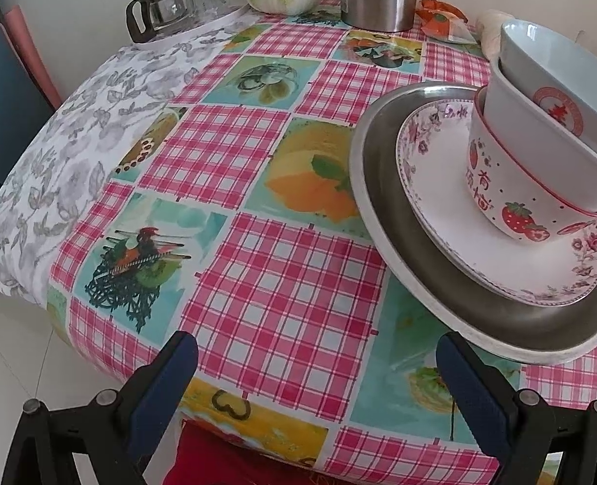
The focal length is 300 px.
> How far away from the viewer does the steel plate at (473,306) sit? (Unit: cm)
Looks like 13.1 cm.
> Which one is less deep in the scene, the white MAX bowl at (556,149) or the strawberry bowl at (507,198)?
Looks like the white MAX bowl.
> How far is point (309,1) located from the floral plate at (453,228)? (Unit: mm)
I'd say 476 mm.
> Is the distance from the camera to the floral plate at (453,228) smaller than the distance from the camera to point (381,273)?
Yep
